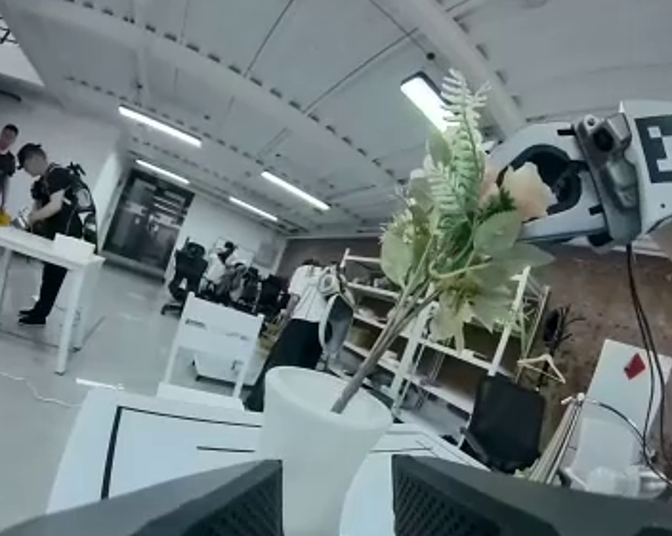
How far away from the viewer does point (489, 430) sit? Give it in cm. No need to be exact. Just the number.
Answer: 133
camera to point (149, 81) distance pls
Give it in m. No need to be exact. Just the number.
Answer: 3.06
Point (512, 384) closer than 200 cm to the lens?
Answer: Yep.
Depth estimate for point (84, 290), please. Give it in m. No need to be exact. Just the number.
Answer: 1.68
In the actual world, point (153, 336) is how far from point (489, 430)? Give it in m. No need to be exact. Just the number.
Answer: 3.23
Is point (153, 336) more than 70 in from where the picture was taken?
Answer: Yep.
